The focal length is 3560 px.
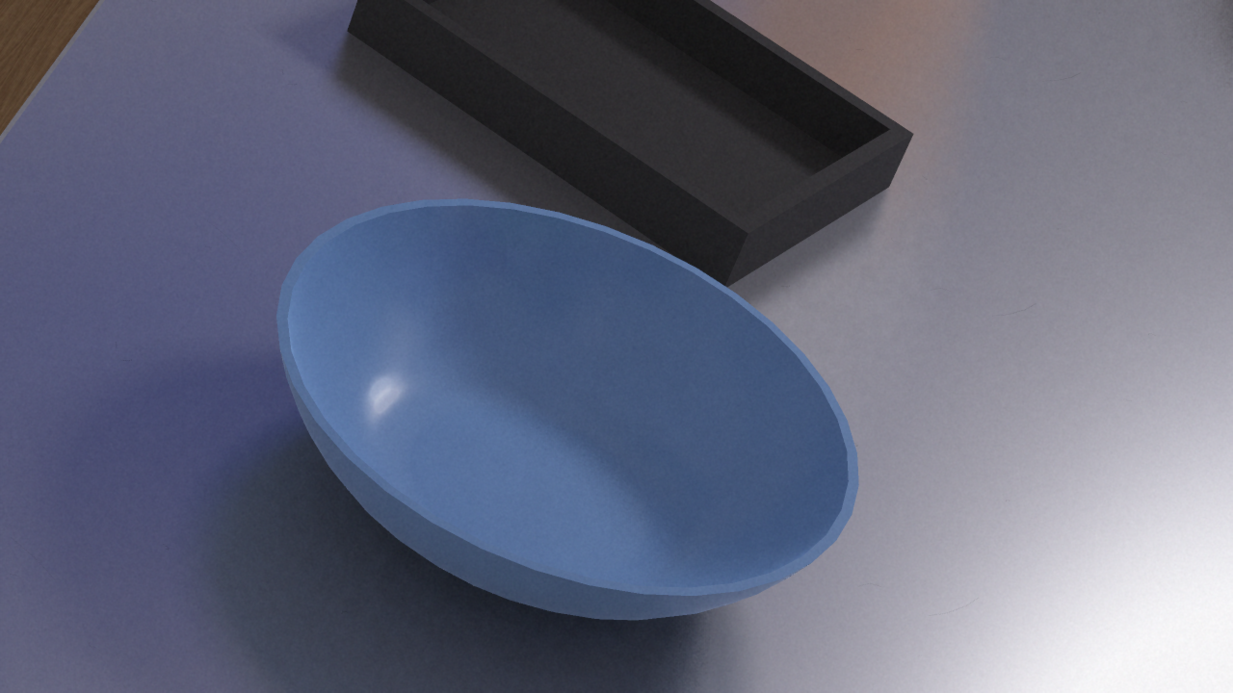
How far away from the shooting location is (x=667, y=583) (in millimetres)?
940

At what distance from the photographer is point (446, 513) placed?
93.6 centimetres

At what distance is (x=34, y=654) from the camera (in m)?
0.847

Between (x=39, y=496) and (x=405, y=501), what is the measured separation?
9.5cm

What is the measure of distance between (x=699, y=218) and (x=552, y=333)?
0.091m

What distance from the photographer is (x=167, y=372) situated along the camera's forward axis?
951 millimetres

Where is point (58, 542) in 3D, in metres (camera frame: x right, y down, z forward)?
(-0.138, 0.049, 0.882)

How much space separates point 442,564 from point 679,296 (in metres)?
0.142

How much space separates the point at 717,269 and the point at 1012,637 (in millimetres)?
158

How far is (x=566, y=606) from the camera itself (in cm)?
88.7

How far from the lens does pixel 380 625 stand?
898 mm

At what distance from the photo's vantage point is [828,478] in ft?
3.125

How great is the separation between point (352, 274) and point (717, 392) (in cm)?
10.8

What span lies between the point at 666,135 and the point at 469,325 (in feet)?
0.531

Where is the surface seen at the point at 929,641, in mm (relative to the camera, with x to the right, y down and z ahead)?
(85, 80, 969)

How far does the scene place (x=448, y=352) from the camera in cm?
98.4

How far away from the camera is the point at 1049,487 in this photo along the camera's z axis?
1.048m

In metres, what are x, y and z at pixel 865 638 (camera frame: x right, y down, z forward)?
(0.067, 0.079, 0.961)

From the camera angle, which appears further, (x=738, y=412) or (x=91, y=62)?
(x=91, y=62)
